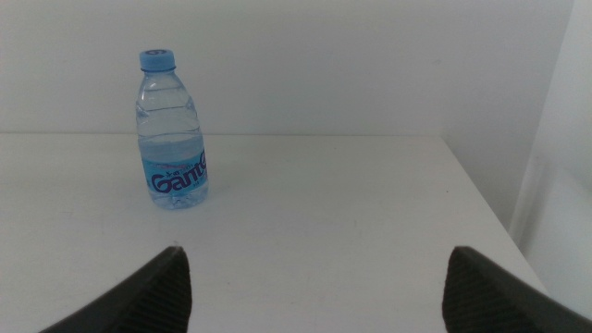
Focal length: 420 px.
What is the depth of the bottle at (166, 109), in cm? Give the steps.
Actual span ≈ 16.6 cm
Edge pixels: (158, 49), (179, 207)
Apparent span = √((179 − 158)² + (207 − 49)²) = 159 px
Depth = focal length × actual span ÷ apparent span = 420 × 16.6 ÷ 159 = 43.8 cm
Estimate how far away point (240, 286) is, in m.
0.36
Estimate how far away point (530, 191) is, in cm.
64.9
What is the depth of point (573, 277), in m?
0.54
